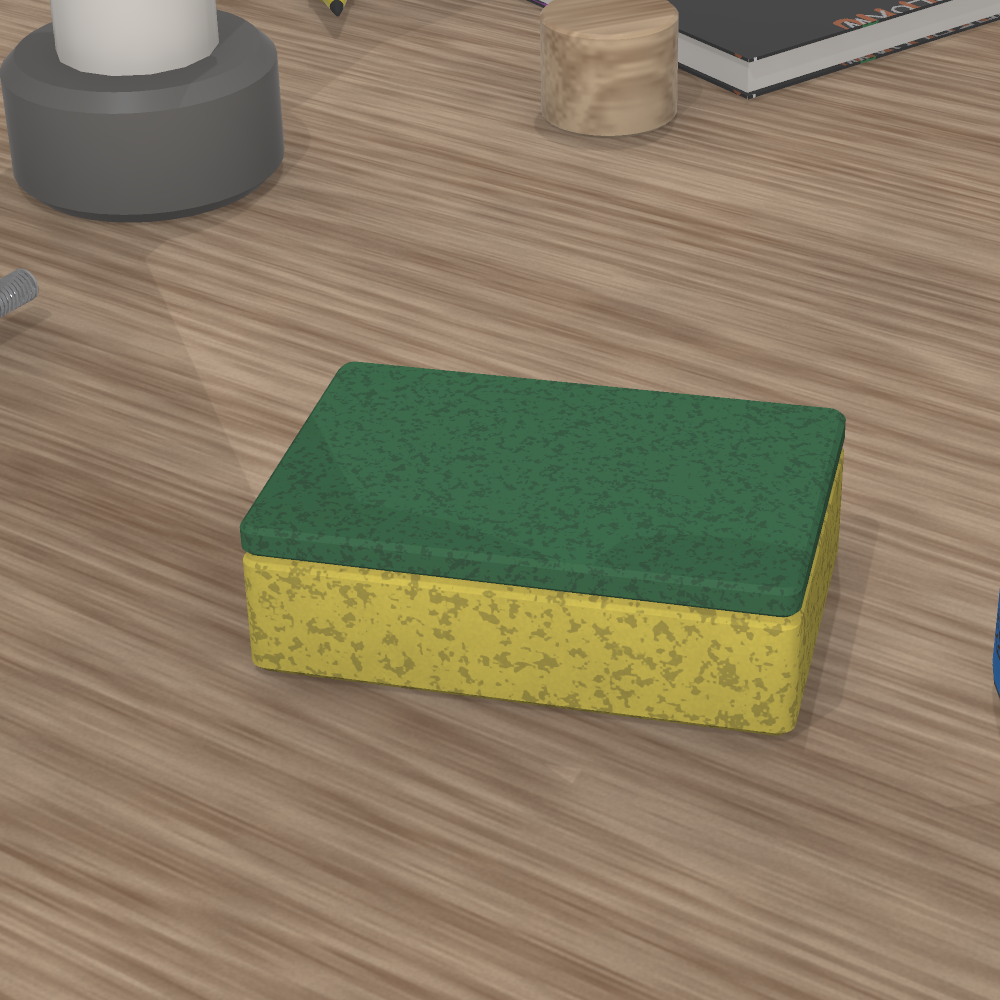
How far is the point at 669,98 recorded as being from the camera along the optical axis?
65.6cm

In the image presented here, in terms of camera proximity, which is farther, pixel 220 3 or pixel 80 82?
pixel 220 3

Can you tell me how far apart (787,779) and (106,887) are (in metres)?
0.116

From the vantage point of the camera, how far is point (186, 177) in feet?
1.992

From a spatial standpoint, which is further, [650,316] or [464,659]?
[650,316]

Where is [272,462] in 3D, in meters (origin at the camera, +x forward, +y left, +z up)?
(0.510, 0.048, 0.008)

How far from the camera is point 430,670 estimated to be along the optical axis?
43.4cm

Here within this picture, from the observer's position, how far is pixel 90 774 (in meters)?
0.420

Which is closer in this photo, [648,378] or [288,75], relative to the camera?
[648,378]

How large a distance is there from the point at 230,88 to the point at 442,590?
223mm

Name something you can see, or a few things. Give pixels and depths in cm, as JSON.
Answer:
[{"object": "cylinder", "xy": [609, 66], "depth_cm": 64.2}]

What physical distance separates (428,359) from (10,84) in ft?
0.471

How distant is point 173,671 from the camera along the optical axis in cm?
44.6

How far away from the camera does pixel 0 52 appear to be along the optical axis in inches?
28.32

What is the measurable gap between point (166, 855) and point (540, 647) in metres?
0.074

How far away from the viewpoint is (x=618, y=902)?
0.389m

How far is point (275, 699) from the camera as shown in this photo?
43.8 centimetres

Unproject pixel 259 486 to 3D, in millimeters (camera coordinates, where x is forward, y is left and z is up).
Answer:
(502, 50, 3)
